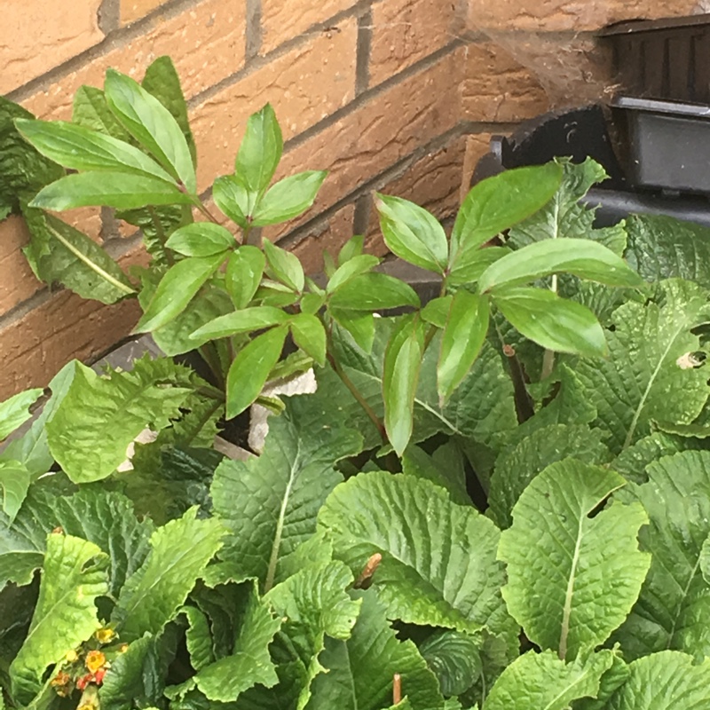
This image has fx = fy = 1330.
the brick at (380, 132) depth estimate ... 125 centimeters.
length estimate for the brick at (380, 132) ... 23 centimeters.
